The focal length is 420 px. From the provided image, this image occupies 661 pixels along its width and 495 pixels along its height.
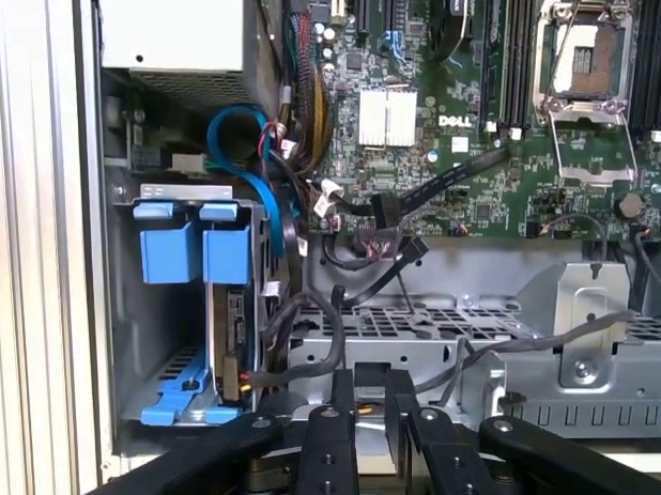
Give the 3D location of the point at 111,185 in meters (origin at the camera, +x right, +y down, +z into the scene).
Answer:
(-0.105, -0.030, 0.203)

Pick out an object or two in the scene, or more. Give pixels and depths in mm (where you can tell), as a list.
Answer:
- small black wire connector (370,375)
- disk (231,328): 216 mm

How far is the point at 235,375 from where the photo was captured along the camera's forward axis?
0.682ft

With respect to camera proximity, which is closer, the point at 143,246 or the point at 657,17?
the point at 143,246

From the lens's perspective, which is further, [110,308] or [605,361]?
[605,361]

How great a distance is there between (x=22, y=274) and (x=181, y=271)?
0.799 ft

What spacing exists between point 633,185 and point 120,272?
0.39 metres

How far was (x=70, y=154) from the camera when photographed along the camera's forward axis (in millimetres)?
351

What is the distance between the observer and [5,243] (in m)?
0.36

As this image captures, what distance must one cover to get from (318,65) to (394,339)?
178 mm

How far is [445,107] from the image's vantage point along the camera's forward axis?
333 mm

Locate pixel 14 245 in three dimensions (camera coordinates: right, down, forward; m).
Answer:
(-0.267, -0.002, 0.357)

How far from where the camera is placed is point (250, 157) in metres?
0.28

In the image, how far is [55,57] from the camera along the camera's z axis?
1.128 ft

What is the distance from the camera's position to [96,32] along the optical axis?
18.7 cm

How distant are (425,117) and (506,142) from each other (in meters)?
0.07

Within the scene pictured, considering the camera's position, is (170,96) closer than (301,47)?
Yes

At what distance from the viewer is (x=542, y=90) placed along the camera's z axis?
0.33 m
